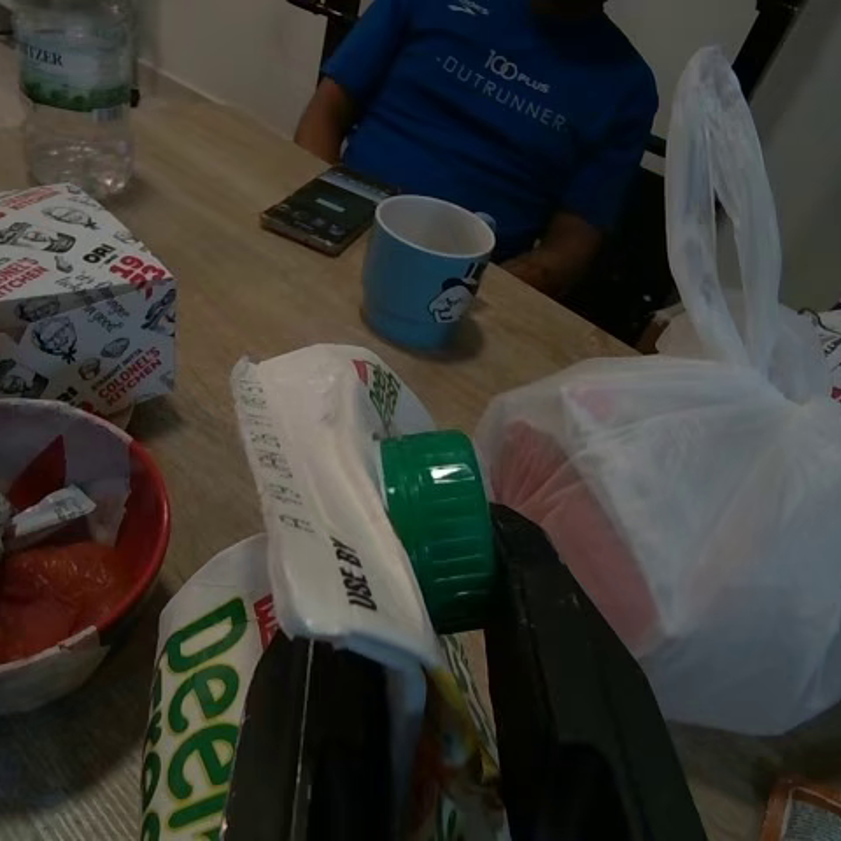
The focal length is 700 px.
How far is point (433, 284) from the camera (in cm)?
47.4
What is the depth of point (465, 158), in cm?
100.9
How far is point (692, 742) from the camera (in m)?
0.326
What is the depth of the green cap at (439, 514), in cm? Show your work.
Actual size ≈ 2.6 cm
Opposite edges: (421, 433), (465, 629)
Size in the image = sqrt((465 - 421)^2 + (629 - 433)^2) = 201 px
Depth = focal length * actual size / size in the image = 700 * 2.6 / 201 = 9.1 cm
